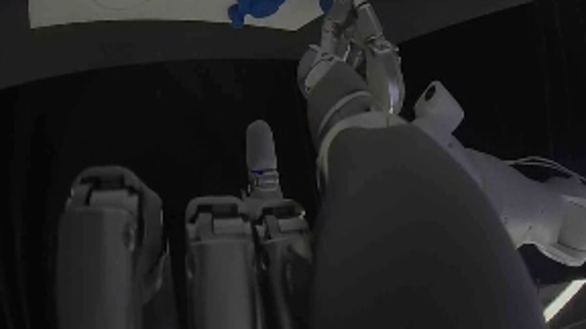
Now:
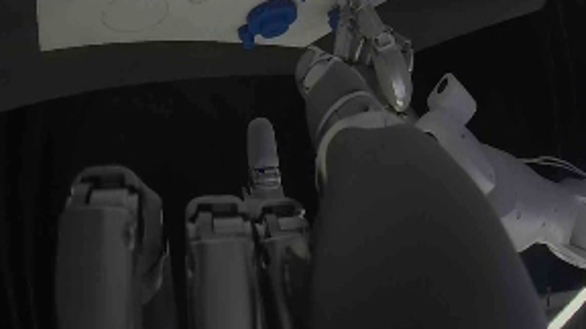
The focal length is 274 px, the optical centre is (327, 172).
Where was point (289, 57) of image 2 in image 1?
[280, 40]
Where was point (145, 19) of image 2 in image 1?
out of view
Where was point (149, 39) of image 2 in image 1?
[139, 17]
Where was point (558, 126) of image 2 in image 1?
[550, 120]
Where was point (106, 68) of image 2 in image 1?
[96, 46]
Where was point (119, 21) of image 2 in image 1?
out of view
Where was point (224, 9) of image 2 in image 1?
out of view
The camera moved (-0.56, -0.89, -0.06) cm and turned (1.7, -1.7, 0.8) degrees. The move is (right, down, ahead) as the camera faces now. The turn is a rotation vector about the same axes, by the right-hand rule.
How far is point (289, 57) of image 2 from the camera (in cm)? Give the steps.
In image 1: (280, 40)
Lens distortion: too large to triangulate
Depth by eye ~ 52.2 cm
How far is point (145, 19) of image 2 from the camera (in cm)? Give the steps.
In image 1: out of view, so can't triangulate
Depth by eye ~ 21.8 cm
